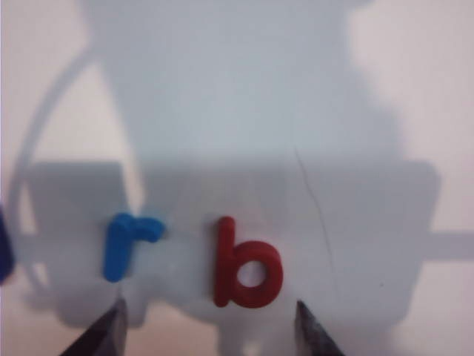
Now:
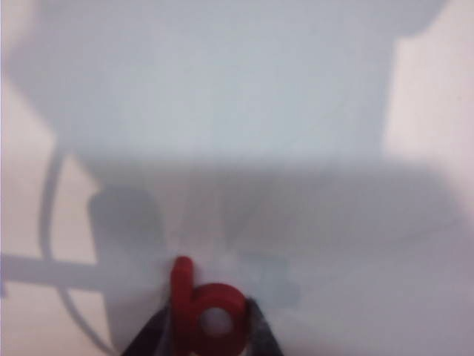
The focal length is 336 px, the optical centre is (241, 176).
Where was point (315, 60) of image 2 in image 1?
out of view
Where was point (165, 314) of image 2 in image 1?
on the gripper
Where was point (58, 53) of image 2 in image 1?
out of view
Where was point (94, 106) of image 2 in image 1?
out of view
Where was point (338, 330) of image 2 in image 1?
out of view
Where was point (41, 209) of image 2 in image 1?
out of view
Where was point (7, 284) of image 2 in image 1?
out of view
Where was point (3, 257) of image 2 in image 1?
out of view
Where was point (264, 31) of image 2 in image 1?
out of view
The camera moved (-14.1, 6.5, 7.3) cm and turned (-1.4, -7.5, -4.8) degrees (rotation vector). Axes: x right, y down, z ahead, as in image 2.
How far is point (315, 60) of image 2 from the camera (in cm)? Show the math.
In image 1: out of view, so can't triangulate
Depth by eye ≈ 7.2 cm
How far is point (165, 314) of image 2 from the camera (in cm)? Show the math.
In image 1: it moves with the camera, so can't triangulate
Depth by eye ≈ 8.7 cm
